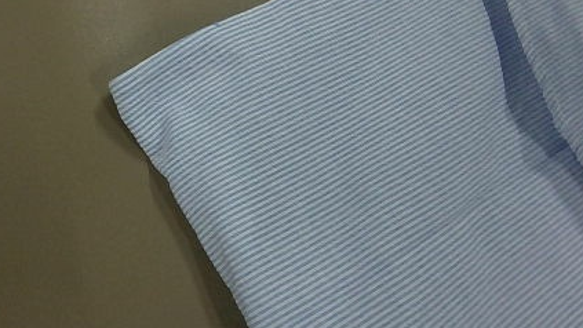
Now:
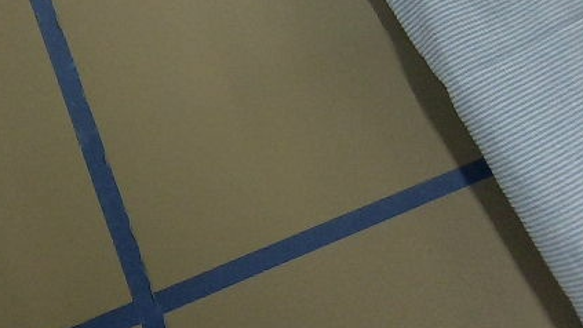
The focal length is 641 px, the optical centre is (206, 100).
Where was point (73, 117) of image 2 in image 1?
out of view
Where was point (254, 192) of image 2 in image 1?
out of view
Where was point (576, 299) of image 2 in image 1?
out of view
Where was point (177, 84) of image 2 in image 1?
out of view
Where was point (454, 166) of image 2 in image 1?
out of view
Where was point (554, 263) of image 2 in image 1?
out of view
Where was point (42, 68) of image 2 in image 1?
out of view
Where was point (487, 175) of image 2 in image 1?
out of view
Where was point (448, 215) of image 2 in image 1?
out of view
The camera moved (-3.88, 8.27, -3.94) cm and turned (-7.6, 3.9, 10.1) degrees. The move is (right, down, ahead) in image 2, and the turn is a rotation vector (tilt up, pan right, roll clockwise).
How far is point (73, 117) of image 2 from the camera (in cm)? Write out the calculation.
In image 1: out of view, so can't triangulate
Estimated depth ≈ 29.5 cm
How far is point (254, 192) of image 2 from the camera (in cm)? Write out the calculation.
In image 1: out of view, so can't triangulate
Estimated depth ≈ 29.8 cm
